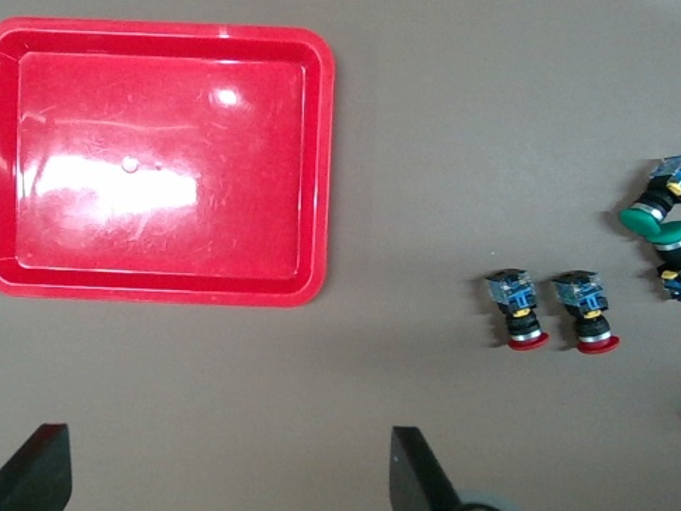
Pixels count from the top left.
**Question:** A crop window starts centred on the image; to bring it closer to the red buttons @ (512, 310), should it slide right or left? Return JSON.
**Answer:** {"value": "right"}

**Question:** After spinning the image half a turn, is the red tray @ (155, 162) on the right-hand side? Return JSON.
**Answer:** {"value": "yes"}

